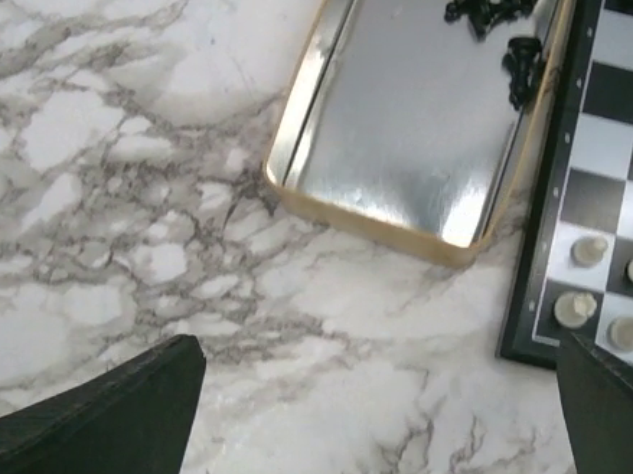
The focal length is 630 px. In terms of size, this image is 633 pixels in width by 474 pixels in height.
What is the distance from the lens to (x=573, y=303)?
11.92 inches

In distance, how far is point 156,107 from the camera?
377 millimetres

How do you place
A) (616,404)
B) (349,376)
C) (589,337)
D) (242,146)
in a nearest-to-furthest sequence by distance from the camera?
(616,404), (589,337), (349,376), (242,146)

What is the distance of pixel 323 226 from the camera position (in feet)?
1.152

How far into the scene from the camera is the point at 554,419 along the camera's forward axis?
0.315 metres

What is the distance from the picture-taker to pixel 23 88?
0.388m

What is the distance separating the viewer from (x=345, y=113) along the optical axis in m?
0.361

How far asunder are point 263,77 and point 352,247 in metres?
0.113

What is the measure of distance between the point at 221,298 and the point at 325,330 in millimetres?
59

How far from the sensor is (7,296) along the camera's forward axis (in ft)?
1.193

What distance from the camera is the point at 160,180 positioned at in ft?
1.205

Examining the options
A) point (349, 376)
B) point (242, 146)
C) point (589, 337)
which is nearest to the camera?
point (589, 337)

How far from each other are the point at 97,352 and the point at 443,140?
0.727 feet

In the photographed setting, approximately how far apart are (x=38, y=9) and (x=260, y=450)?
0.286 meters

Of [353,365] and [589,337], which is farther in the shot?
[353,365]

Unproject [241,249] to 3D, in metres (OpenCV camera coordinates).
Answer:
(-0.040, 0.008, 0.354)

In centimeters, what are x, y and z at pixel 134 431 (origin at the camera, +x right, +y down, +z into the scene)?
(-3.2, 3.5, 11.5)

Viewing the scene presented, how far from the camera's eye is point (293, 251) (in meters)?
0.350

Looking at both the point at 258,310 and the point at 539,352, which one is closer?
the point at 539,352

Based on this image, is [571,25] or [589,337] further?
[571,25]

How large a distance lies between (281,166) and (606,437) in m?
0.255

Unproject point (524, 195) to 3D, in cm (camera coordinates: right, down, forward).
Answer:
(11.7, -2.4, 34.2)

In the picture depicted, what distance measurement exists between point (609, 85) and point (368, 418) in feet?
0.742
